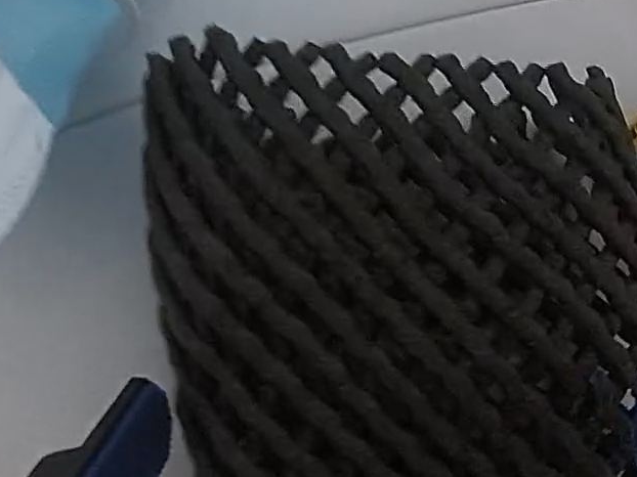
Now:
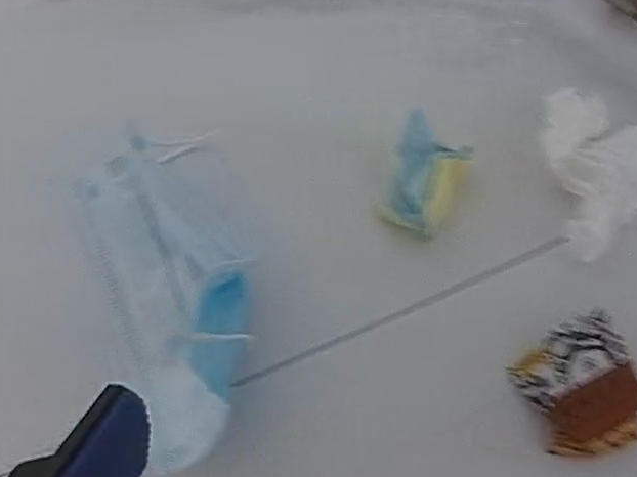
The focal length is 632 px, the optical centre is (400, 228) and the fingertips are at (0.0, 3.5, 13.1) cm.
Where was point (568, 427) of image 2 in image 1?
out of view
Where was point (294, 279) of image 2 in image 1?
out of view
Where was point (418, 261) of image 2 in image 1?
out of view
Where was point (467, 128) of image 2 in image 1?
out of view
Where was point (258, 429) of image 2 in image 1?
[109, 196]
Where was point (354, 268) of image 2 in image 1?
out of view
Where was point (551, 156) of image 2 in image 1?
out of view
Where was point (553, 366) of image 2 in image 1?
out of view
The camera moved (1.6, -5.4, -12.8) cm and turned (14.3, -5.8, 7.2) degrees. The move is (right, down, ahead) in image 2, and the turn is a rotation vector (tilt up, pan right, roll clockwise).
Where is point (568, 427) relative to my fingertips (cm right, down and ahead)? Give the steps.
Match in image 1: out of view, so can't triangulate
Depth ≈ 25.6 cm
Right of the camera ≈ 7.2 cm
Down from the camera ≈ 8.6 cm
From the fingertips = (right, down, depth) - fingertips = (7.2, 8.6, 25.6) - (0.0, 3.5, 13.1) = (7.2, 5.1, 12.5) cm
Would closing now pinch that exact spot? no
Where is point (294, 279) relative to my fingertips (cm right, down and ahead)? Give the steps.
Match in image 1: out of view, so can't triangulate
Depth ≈ 29.9 cm
Right of the camera = (x - centre x) · depth / focal length = (294 - 400) · 29.9 / 632 = -5.0 cm
Down from the camera = (y - centre y) · depth / focal length = (279 - 228) · 29.9 / 632 = 2.4 cm
From the fingertips = (right, down, depth) - fingertips = (-5.0, 2.4, 29.9) - (0.0, 3.5, 13.1) = (-5.0, -1.1, 16.8) cm
Would closing now pinch that exact spot? no
